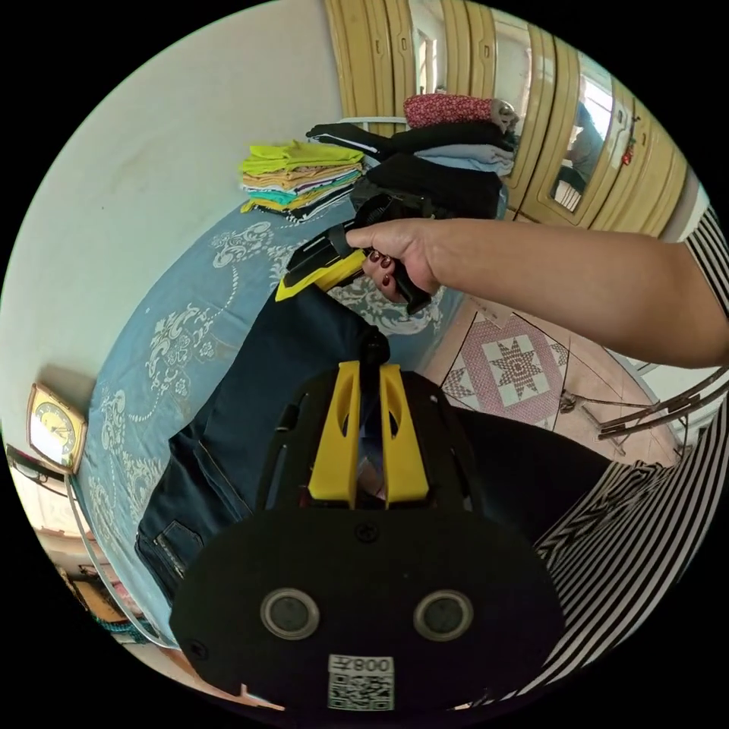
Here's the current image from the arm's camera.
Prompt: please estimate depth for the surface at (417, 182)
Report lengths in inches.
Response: Roughly 20.6in.

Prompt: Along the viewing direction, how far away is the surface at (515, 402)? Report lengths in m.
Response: The depth is 1.059m.

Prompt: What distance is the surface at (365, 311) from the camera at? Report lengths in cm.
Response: It's roughly 53.3cm from the lens.

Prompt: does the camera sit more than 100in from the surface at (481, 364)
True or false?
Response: False.

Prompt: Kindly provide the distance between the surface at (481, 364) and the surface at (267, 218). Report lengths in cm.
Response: That's roughly 137.3cm.

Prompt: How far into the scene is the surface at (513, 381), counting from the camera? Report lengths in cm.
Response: Its depth is about 110.5cm.

